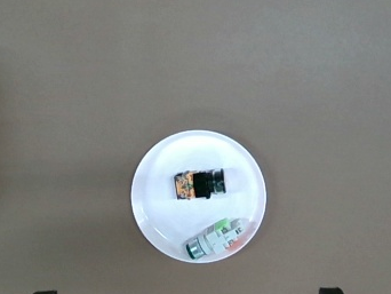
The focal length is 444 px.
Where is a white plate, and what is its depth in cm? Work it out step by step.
Position in the image: (156, 216)
Opposite edges: (130, 196), (267, 196)
Apparent size = 267 − 130 = 137 px
Real size ≈ 18.7 cm
Depth = focal length × real size ÷ apparent size = 444 × 18.7 ÷ 137 = 60.6 cm
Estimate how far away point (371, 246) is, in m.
0.621
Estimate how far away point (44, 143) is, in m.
0.620
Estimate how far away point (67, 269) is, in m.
0.635
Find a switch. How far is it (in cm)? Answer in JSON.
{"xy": [201, 185], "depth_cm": 58.8}
